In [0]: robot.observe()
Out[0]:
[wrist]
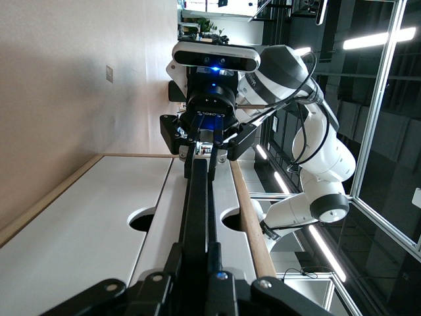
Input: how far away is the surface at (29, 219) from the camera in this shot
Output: around 223 mm
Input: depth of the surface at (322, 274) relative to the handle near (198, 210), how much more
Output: around 1716 mm
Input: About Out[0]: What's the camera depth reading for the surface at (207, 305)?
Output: around 91 mm
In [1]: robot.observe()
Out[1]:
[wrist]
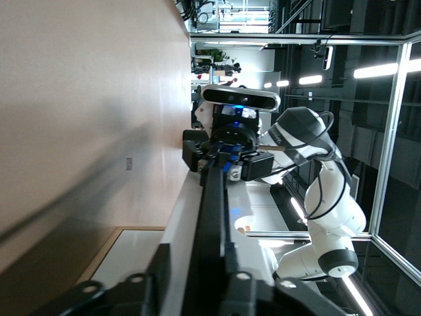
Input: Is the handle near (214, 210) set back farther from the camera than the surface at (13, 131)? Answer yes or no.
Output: no
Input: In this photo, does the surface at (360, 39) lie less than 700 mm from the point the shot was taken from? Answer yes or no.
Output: no
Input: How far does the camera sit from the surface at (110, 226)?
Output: around 399 mm
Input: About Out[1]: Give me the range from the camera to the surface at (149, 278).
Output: around 118 mm
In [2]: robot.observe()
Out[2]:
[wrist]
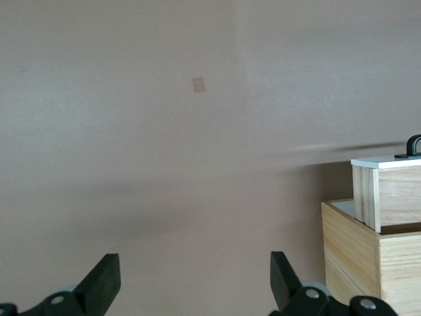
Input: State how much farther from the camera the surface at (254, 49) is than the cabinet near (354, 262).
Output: around 82 mm
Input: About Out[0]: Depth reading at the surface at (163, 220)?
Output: around 225 mm
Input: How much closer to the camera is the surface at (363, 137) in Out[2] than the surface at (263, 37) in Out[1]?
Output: 911 mm
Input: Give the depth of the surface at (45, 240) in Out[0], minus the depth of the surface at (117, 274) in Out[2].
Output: 53 mm
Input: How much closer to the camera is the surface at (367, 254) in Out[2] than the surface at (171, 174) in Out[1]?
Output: 544 mm
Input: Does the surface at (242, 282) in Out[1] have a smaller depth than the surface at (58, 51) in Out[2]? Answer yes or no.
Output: yes
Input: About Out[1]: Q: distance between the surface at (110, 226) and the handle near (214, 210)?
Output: around 288 mm
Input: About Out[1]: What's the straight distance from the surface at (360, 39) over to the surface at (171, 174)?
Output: around 1265 mm
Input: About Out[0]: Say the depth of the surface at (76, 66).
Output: around 308 mm
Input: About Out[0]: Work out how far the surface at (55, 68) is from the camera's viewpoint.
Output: around 264 mm
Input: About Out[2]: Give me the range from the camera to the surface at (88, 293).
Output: around 115 mm
